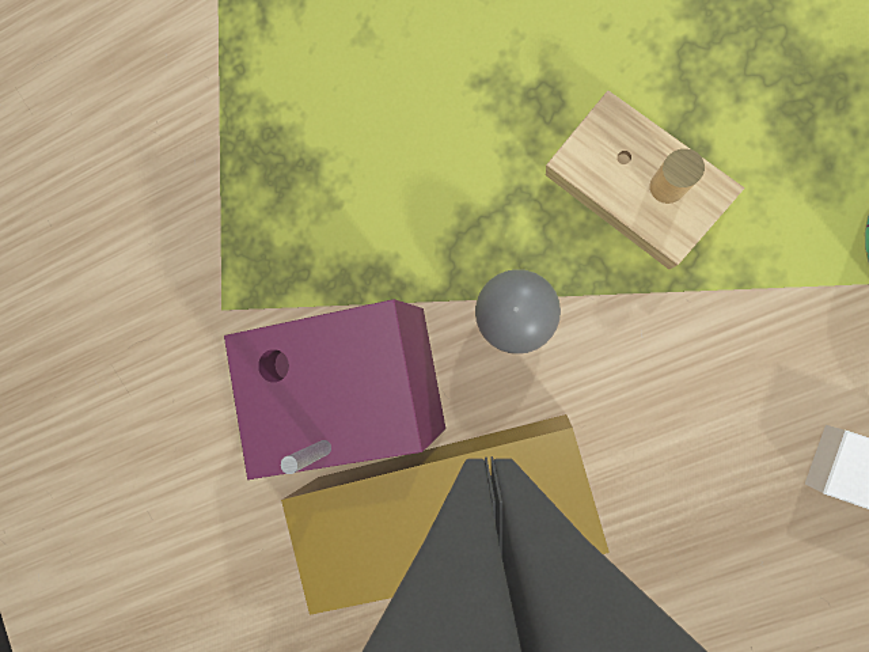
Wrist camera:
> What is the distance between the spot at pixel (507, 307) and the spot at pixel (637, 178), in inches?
approx. 3.7 in
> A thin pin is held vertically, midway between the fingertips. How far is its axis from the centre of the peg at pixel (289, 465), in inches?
approx. 3.3 in
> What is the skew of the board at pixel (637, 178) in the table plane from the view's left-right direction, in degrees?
approx. 40°
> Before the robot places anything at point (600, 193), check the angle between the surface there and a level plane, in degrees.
approx. 1°
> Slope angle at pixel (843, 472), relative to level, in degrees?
approx. 0°
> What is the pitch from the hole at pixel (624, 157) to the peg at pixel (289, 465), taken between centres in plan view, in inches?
approx. 7.8 in
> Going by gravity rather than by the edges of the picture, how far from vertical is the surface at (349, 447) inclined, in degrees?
approx. 90°
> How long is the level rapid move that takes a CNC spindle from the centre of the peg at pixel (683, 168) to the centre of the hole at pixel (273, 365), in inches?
approx. 8.0 in
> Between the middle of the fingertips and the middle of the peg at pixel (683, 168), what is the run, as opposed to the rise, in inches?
approx. 5.4 in
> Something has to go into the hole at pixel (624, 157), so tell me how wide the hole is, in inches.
approx. 0.3 in
